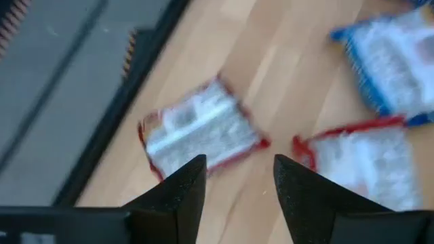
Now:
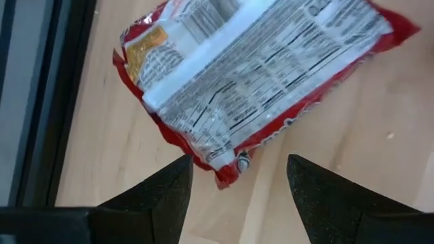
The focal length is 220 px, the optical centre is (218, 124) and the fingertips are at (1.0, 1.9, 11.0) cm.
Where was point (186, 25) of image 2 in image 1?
[172, 121]
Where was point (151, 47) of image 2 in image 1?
[155, 127]
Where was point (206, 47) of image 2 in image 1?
[177, 133]
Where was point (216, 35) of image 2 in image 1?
[183, 129]
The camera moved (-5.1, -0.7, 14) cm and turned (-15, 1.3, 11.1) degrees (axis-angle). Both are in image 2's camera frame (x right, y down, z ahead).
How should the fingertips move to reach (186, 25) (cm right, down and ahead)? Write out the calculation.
In image 1: (172, 121)
Lens distortion: small
Without the rotation = (172, 121) rotated by (15, -1.3, -11.1) degrees = (160, 72)
Shift in y = 72 − 25 = 47 px
Pixels from centre = 72 − 124 = -52 px
Depth = (focal length × move down − pixels from centre × move ahead) ÷ shift = (220 × (-0.7) − (-52) × 14) ÷ 47 = (-154 − (-728)) ÷ 47 = 574 ÷ 47 = 12.2 cm
Right of the camera = (x − centre x) × depth ÷ focal length = (186 − 218) × 12.2 ÷ 220 = -1.8 cm
Down from the camera = (y − centre y) × depth ÷ focal length = (25 − 124) × 12.2 ÷ 220 = -5.5 cm
Offset = (right, down, depth) − fingertips = (-1.8, -5.5, 12.2) − (1.0, 1.9, 11.0) = (-2.8, -7.4, 1.2) cm
Is that point where the fingertips would close? no
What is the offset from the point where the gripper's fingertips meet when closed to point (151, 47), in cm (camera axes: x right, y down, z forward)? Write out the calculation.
In image 1: (155, 127)
Lens distortion: small
Without the rotation = (155, 127) rotated by (15, -1.3, -11.1) degrees = (144, 82)
Shift in y = 82 − 47 = 35 px
Pixels from centre = 82 − 124 = -42 px
Depth = (focal length × move down − pixels from centre × move ahead) ÷ shift = (220 × (-0.7) − (-42) × 14) ÷ 35 = (-154 − (-588)) ÷ 35 = 434 ÷ 35 = 12.4 cm
Right of the camera = (x − centre x) × depth ÷ focal length = (151 − 218) × 12.4 ÷ 220 = -3.8 cm
Down from the camera = (y − centre y) × depth ÷ focal length = (47 − 124) × 12.4 ÷ 220 = -4.3 cm
Offset = (right, down, depth) − fingertips = (-3.8, -4.3, 12.4) − (1.0, 1.9, 11.0) = (-4.8, -6.2, 1.4) cm
Is that point where the fingertips would close? no
